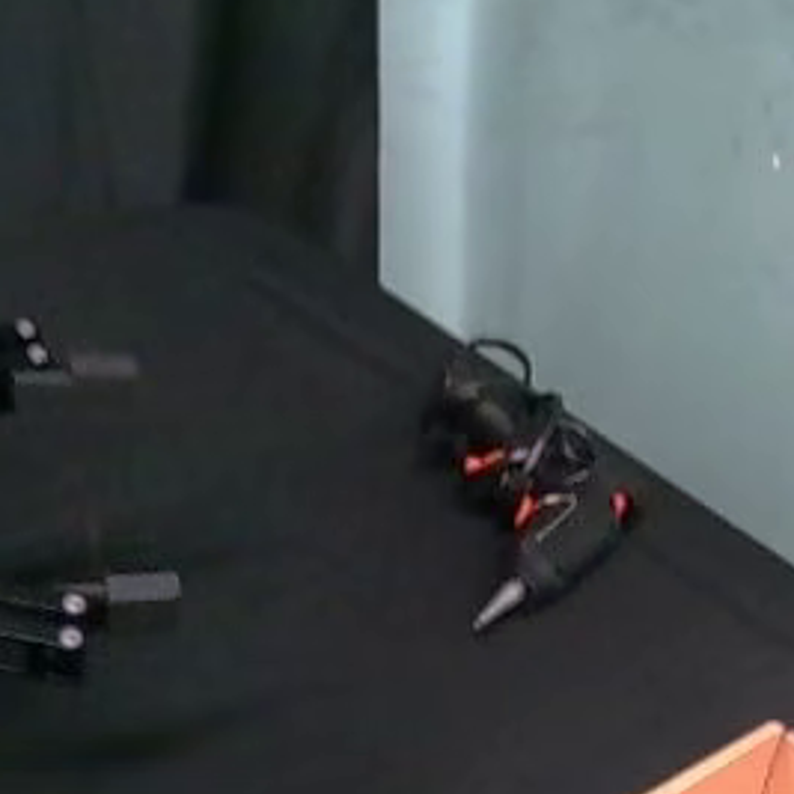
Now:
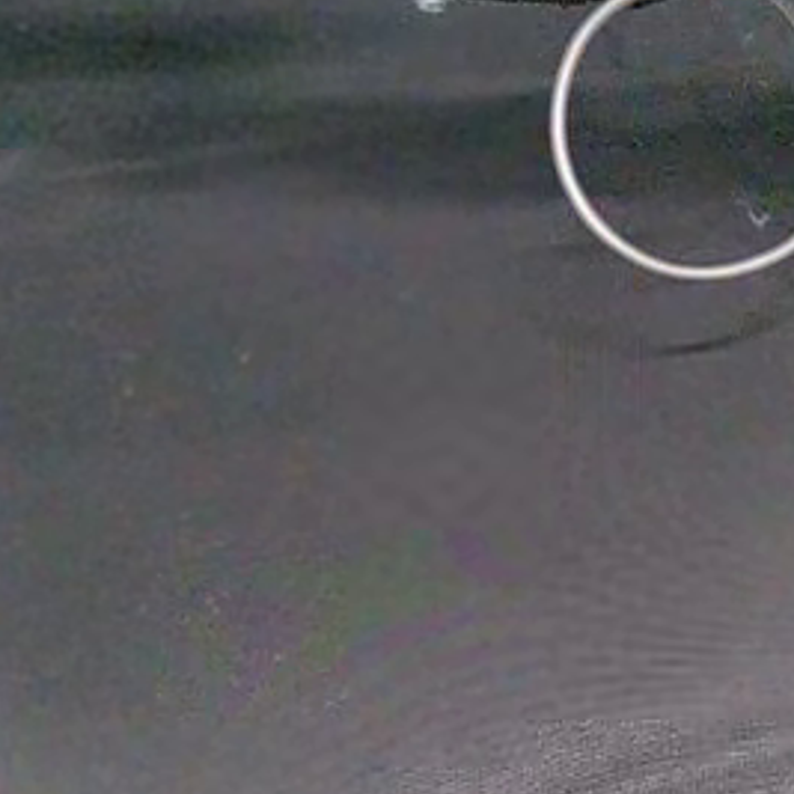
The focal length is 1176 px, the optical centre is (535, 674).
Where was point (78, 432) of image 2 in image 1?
out of view
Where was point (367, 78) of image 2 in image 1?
out of view
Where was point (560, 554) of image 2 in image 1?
out of view
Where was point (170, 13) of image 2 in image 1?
out of view
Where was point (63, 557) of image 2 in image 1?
out of view
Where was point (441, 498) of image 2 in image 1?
out of view
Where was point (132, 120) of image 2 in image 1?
out of view
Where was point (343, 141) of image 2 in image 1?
out of view
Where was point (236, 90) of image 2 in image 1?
out of view
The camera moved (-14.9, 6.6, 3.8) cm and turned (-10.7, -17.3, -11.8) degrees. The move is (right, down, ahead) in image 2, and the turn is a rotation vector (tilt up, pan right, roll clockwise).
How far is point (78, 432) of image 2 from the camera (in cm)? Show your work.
In image 1: out of view, so can't triangulate
Depth ≈ 29.7 cm
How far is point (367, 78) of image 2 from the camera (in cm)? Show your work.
In image 1: out of view, so can't triangulate
Depth ≈ 40.7 cm
